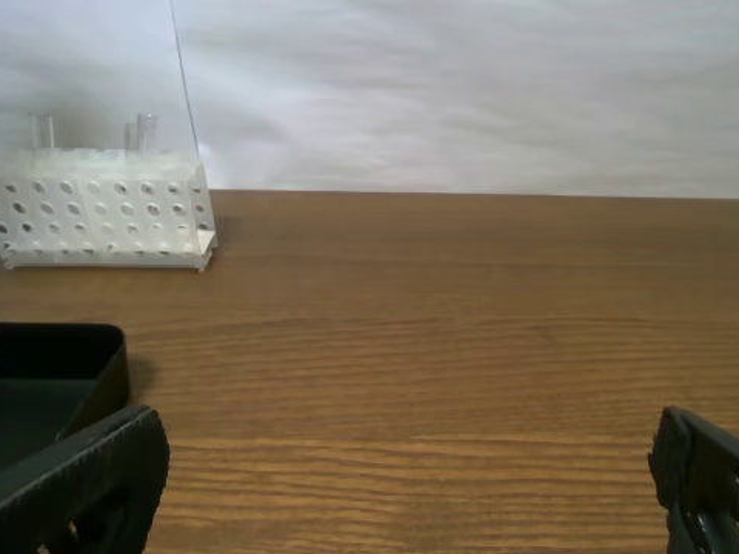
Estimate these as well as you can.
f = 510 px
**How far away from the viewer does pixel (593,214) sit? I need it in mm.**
582 millimetres

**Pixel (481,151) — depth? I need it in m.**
0.60 metres

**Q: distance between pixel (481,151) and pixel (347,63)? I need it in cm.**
18 centimetres

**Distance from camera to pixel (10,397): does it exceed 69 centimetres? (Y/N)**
N

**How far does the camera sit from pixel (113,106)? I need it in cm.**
59 centimetres

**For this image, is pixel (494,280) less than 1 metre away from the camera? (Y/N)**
Y

